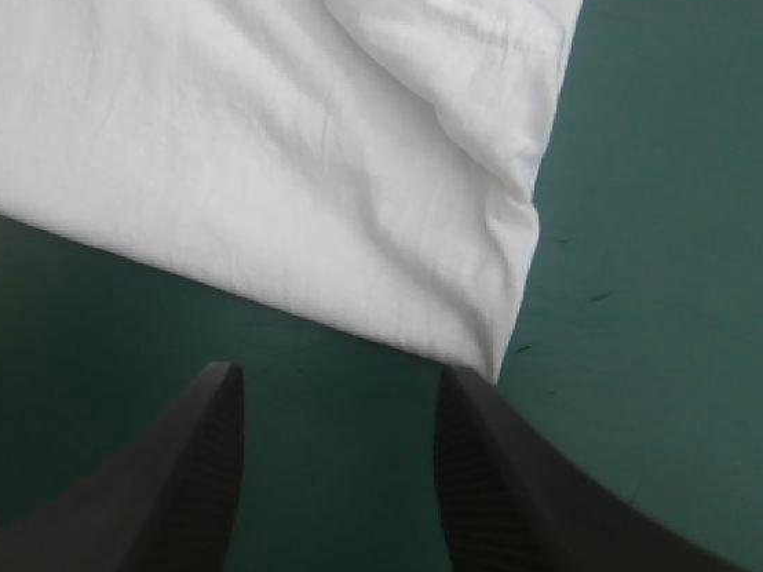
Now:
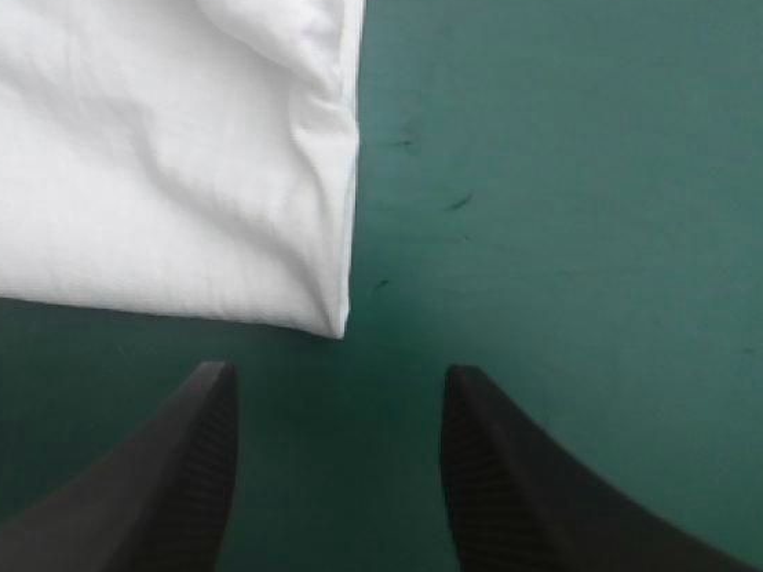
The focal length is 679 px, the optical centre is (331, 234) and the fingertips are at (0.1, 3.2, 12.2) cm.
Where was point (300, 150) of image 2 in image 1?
[493, 236]
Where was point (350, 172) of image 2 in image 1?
[529, 261]
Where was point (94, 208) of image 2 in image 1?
[322, 245]
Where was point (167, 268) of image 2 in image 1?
[369, 301]
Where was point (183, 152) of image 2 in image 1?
[397, 217]
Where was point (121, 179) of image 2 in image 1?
[345, 227]
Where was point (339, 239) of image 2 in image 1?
[515, 309]
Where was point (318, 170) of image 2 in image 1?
[506, 254]
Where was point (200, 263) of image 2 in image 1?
[394, 303]
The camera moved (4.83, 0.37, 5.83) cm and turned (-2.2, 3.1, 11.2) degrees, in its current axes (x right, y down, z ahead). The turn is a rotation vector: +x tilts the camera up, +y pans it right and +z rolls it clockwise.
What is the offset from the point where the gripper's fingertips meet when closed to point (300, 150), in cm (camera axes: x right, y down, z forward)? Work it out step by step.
Same point in image 1: (493, 236)
Lens distortion: small
With the camera's turn undone = (493, 236) rotated by (2.2, -3.1, -11.2) degrees = (450, 183)
Parallax in x = 450 - 300 = 150 px
Pixels from centre = 450 - 331 = 119 px
Depth = (focal length * move right - pixels from centre * move ahead) / parallax = (679 * 4.83 - 119 * 5.83) / 150 = (3279.57 - 693.77) / 150 = 2585.8 / 150 = 17.2 cm
Right of the camera = (x - centre x) * depth / focal length = (300 - 331) * 17.2 / 679 = -0.8 cm
Down from the camera = (y - centre y) * depth / focal length = (150 - 234) * 17.2 / 679 = -2.1 cm
From the fingertips = (right, down, depth) - fingertips = (-0.8, -2.1, 17.2) - (0.1, 3.2, 12.2) = (-0.9, -5.3, 5.0) cm
Between the fingers? no
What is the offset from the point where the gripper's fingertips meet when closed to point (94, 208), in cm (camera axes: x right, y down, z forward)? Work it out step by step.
Same point in image 1: (322, 245)
Lens distortion: small
With the camera's turn undone = (322, 245) rotated by (2.2, -3.1, -11.2) degrees = (285, 224)
Parallax in x = 285 - 94 = 191 px
Pixels from centre = 285 - 331 = -46 px
Depth = (focal length * move right - pixels from centre * move ahead) / parallax = (679 * 4.83 - (-46) * 5.83) / 191 = (3279.57 - (-268.18)) / 191 = 3547.75 / 191 = 18.6 cm
Right of the camera = (x - centre x) * depth / focal length = (94 - 331) * 18.6 / 679 = -6.5 cm
Down from the camera = (y - centre y) * depth / focal length = (208 - 234) * 18.6 / 679 = -0.7 cm
From the fingertips = (right, down, depth) - fingertips = (-6.5, -0.7, 18.6) - (0.1, 3.2, 12.2) = (-6.6, -3.9, 6.4) cm
Between the fingers? no
